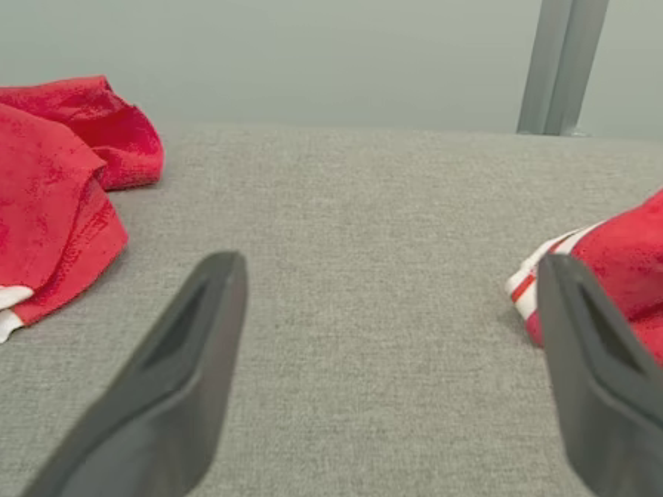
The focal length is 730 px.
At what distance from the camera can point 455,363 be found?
0.267 metres

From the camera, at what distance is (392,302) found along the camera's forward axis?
29.4 cm

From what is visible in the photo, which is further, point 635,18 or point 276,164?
point 635,18

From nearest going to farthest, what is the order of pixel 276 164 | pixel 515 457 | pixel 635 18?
pixel 515 457 < pixel 276 164 < pixel 635 18

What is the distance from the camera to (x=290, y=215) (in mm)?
343

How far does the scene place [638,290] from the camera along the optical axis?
0.259 m

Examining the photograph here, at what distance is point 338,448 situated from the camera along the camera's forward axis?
0.764 feet

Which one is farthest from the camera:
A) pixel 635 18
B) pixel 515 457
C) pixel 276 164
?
pixel 635 18

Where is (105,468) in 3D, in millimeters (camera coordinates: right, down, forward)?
(-23, 22, 75)

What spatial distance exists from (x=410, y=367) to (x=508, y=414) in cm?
3.9

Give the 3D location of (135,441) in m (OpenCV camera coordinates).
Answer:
(-0.021, 0.021, 0.078)

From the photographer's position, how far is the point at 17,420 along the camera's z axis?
0.774 feet

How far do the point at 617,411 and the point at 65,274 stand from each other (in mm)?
247

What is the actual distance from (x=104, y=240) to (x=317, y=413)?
11.8cm

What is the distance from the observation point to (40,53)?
63.3 centimetres

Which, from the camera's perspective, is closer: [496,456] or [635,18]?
[496,456]

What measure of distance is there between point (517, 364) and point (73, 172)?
191 millimetres

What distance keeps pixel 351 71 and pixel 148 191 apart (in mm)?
312

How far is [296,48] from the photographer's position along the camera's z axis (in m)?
0.614

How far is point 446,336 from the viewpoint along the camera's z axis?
279 mm

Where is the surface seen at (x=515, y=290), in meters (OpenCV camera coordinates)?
(0.071, 0.016, 0.278)

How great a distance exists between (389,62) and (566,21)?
0.491ft
